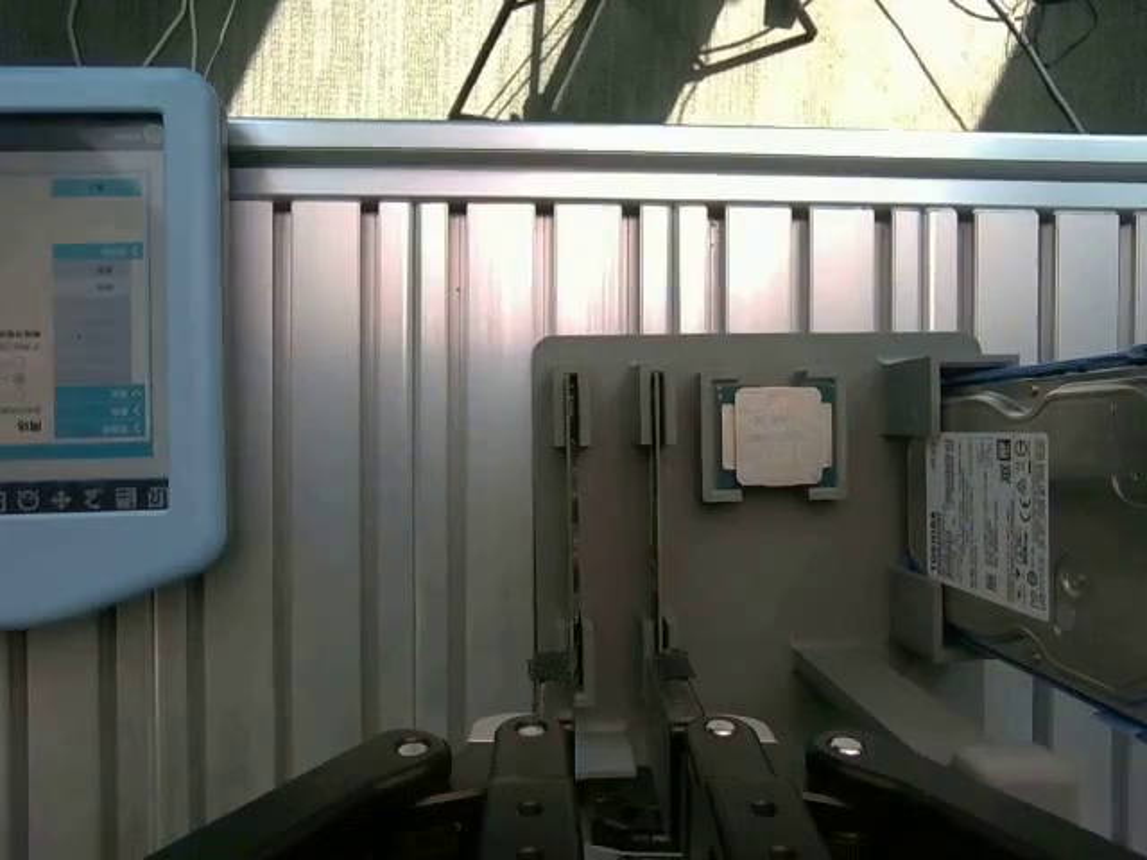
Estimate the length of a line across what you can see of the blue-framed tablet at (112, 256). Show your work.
Physical span: about 21.5 cm
Opposite edges: (112, 70), (112, 601)
Span in pixels = 601 - 70 = 531 px
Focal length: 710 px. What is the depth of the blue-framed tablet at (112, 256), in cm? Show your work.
Distance = focal length * physical span / span in pixels = 710 * 21.5 / 531 = 28.7 cm
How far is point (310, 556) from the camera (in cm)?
31.8
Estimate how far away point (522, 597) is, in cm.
32.1
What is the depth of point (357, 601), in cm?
31.9
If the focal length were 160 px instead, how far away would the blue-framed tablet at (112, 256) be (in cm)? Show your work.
Distance = focal length * physical span / span in pixels = 160 * 21.5 / 531 = 6.5 cm
